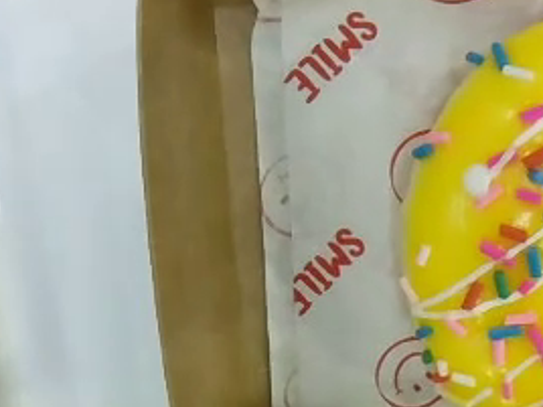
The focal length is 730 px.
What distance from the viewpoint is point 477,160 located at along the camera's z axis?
12.0 centimetres

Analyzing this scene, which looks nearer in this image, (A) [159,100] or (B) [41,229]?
(A) [159,100]

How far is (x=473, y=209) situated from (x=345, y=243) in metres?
0.036

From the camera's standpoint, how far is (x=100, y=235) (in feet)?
0.482

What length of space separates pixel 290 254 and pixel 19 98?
0.063 metres

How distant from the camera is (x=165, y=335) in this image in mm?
122

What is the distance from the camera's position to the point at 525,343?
12.2 centimetres

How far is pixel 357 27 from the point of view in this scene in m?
0.140

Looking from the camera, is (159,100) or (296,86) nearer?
(159,100)

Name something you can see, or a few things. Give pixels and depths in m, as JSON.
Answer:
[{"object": "cardboard box", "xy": [193, 233], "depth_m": 0.131}]

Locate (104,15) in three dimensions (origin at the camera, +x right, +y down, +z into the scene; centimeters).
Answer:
(-3.2, -3.7, 13.8)

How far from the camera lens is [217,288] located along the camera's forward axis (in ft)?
0.459

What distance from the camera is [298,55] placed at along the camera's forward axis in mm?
141

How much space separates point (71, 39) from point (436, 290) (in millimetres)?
83

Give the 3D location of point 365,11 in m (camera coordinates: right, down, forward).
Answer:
(0.018, -0.037, 0.138)

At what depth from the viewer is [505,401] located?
0.127m

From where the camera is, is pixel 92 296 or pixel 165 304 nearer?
pixel 165 304
